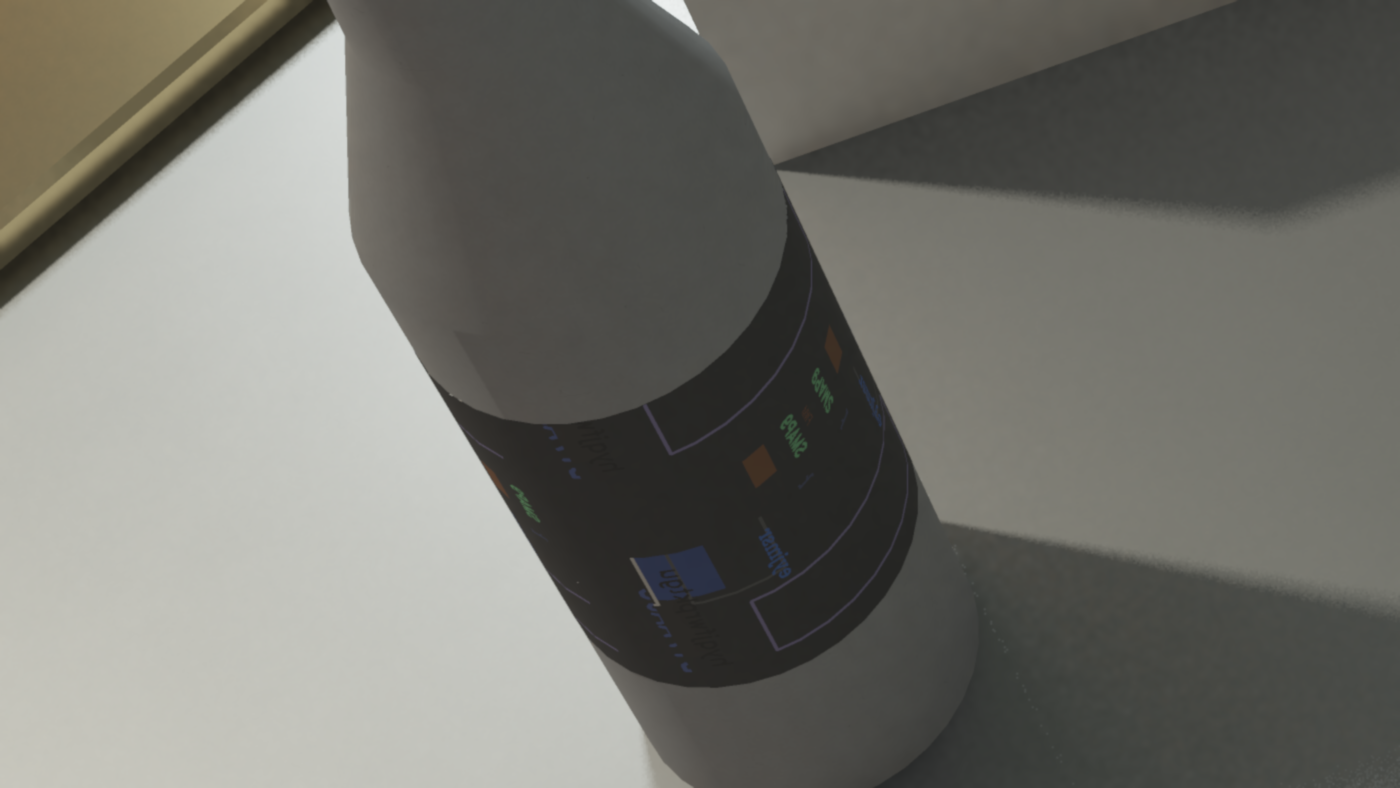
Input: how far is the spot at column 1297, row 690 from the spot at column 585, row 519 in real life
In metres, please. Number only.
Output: 0.128
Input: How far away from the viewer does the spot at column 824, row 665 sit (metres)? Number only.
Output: 0.717
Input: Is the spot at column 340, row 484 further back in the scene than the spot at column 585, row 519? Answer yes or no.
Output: yes
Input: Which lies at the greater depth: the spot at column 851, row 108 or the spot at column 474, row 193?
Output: spot at column 851, row 108
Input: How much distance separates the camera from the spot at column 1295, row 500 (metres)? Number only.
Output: 0.753
